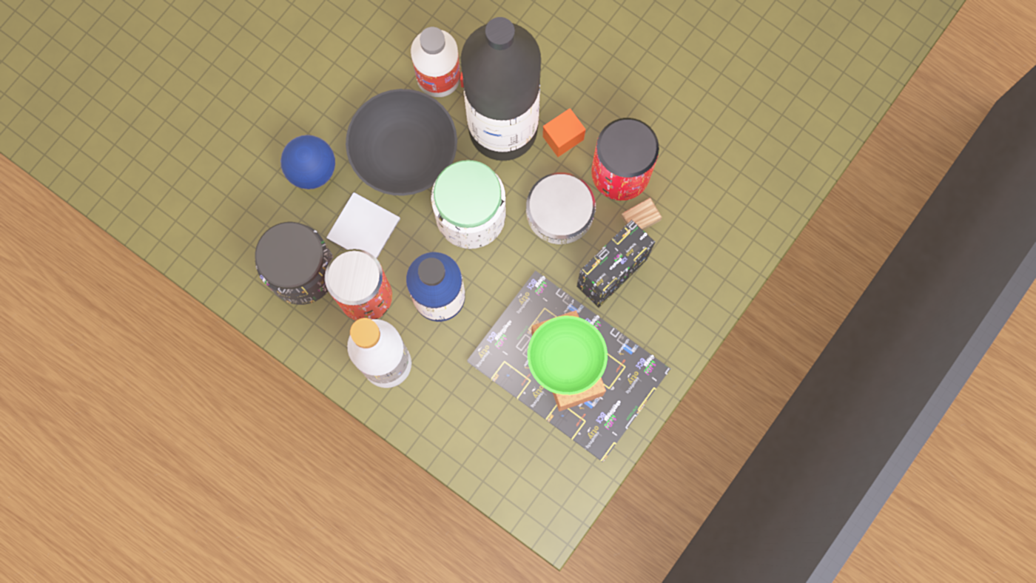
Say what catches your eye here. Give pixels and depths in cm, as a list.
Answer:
- box (615,263): 148.5 cm
- jar (293,262): 148.3 cm

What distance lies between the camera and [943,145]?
7.898 ft

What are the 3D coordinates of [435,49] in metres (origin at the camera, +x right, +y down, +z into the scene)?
(-0.098, -0.286, 1.508)

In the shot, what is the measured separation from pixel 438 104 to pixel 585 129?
0.19 meters

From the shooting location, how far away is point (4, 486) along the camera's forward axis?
7.485 feet

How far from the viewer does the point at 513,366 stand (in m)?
1.55

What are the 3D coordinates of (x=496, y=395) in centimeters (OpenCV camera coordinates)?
(-2.6, 12.7, 155.1)

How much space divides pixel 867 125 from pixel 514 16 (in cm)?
47.2

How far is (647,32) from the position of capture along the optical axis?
5.389 feet

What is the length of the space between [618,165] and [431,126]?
261mm

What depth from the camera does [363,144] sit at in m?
1.60

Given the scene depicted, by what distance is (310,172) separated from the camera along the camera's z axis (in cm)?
154.4

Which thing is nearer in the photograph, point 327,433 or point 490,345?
point 490,345

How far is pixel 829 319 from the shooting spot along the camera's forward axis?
234.2 centimetres

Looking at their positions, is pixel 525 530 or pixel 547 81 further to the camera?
pixel 547 81

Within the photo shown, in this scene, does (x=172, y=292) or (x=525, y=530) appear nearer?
(x=525, y=530)

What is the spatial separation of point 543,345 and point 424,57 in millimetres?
374

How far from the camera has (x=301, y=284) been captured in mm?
1479
